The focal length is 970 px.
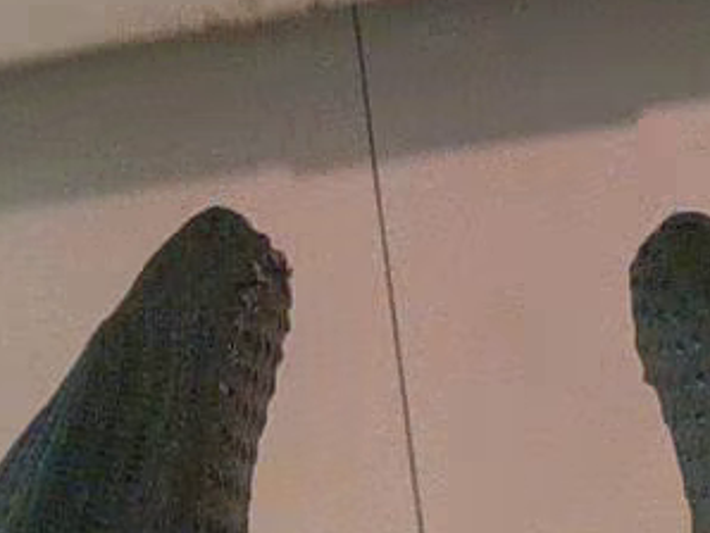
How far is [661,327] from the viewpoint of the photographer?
0.316 ft

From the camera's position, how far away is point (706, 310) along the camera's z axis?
0.085 m

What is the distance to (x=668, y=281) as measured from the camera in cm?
9.4

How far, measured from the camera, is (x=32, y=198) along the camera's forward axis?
83.7 centimetres

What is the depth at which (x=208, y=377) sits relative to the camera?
0.074 m

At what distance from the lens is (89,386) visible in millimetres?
73

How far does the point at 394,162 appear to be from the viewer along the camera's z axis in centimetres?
78.3

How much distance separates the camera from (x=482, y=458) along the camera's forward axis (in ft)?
2.306

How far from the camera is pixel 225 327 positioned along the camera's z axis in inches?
3.12
